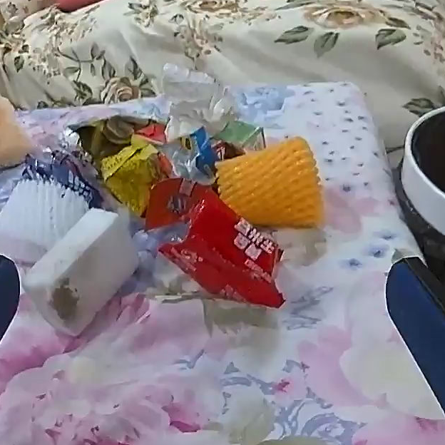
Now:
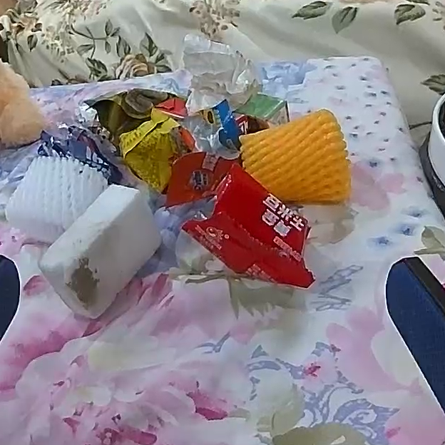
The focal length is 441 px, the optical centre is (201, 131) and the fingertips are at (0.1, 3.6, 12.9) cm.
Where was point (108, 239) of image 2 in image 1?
[88, 260]
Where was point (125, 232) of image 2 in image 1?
[104, 253]
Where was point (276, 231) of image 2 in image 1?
[247, 254]
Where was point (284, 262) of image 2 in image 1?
[255, 284]
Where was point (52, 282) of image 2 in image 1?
[34, 300]
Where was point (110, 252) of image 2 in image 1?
[90, 272]
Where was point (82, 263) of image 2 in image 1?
[63, 283]
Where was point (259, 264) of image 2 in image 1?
[232, 285]
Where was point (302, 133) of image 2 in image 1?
[275, 159]
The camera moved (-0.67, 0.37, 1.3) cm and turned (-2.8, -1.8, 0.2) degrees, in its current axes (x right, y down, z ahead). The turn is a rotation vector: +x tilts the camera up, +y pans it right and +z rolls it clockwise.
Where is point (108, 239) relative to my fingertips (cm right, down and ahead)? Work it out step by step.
In image 1: (88, 260)
Lens distortion: too large to triangulate
Estimated depth ~ 25.5 cm
Right of the camera ~ -5.5 cm
Down from the camera ~ 6.5 cm
Offset = (right, down, depth) - fingertips = (-5.5, 6.5, 25.5) - (0.1, 3.6, 12.9) = (-5.6, 2.9, 12.6) cm
Is that point where the fingertips would close? no
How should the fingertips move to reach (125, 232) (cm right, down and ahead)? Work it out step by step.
In image 1: (104, 253)
Lens distortion: small
Without the rotation = (104, 253) rotated by (2.8, 1.8, -0.2) degrees = (120, 230)
Parallax in x = 120 - 125 = -5 px, too small to triangulate
Estimated depth ~ 26.7 cm
Right of the camera = (x - centre x) * depth / focal length = (125 - 201) * 26.7 / 441 = -4.6 cm
Down from the camera = (y - centre y) * depth / focal length = (232 - 131) * 26.7 / 441 = 6.1 cm
Offset = (right, down, depth) - fingertips = (-4.6, 6.1, 26.7) - (0.1, 3.6, 12.9) = (-4.7, 2.5, 13.8) cm
Is that point where the fingertips would close? no
